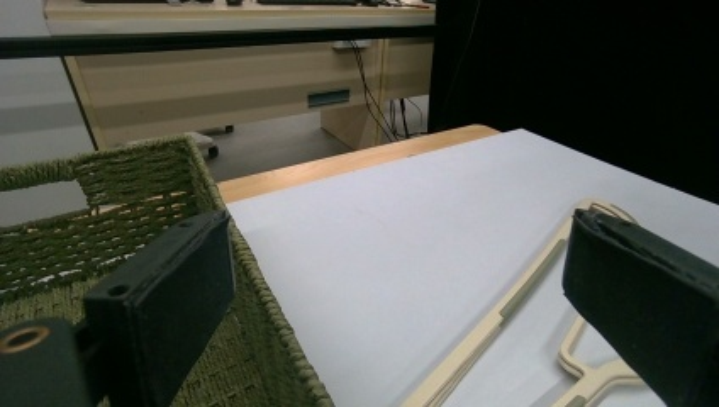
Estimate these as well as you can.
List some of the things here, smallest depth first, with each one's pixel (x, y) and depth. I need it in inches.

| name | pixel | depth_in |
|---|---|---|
| green woven basket | [255, 356] | 10.2 |
| beige plastic hanger | [438, 385] | 10.3 |
| beige plastic hanger | [592, 384] | 10.5 |
| wooden desk | [379, 262] | 14.9 |
| wooden desk | [302, 173] | 22.5 |
| wooden desk | [124, 99] | 49.1 |

